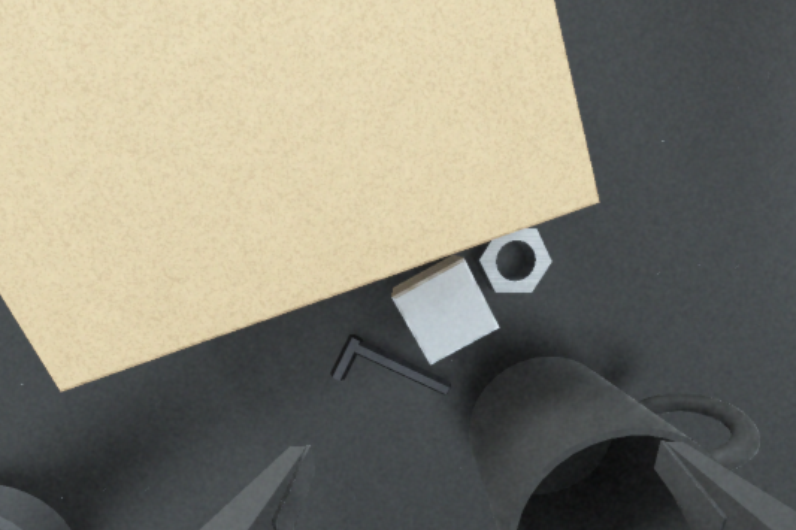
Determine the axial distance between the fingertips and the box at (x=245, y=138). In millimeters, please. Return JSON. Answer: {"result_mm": 42}
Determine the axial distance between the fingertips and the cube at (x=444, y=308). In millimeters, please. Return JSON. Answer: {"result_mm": 84}
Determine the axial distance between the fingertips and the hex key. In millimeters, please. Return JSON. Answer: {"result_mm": 105}
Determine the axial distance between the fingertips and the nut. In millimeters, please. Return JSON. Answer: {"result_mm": 117}
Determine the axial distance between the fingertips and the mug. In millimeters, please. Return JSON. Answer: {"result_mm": 94}
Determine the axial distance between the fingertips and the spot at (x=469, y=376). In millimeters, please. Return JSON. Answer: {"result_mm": 114}
